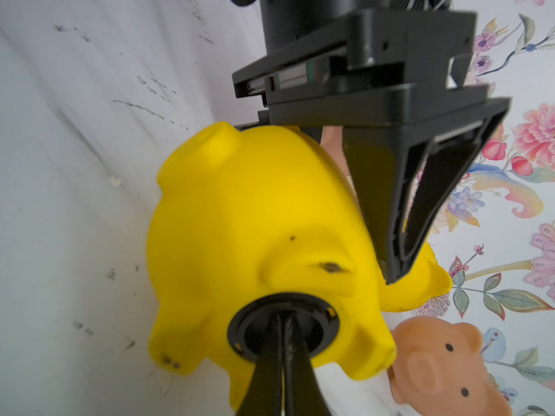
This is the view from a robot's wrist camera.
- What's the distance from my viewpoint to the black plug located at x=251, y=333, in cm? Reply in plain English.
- The camera is 9.1 centimetres from the black plug located at x=251, y=333.
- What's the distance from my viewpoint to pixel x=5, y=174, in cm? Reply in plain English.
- The camera is 9.4 centimetres from pixel x=5, y=174.
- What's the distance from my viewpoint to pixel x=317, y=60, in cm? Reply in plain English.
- The camera is 8.0 centimetres from pixel x=317, y=60.
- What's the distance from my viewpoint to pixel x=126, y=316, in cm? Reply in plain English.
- The camera is 11.0 centimetres from pixel x=126, y=316.
